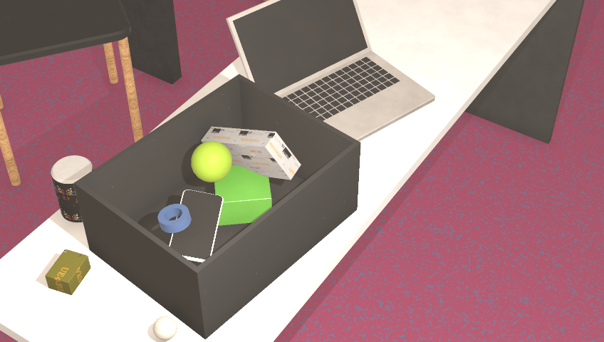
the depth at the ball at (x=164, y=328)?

Approximately 1.52 m.

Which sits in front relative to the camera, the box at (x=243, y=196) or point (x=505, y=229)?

The box at (x=243, y=196) is in front.

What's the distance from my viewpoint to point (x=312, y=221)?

Close to 1.64 m.

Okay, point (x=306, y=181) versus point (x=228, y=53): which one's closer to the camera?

Point (x=306, y=181).

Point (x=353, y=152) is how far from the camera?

Roughly 1.64 m.

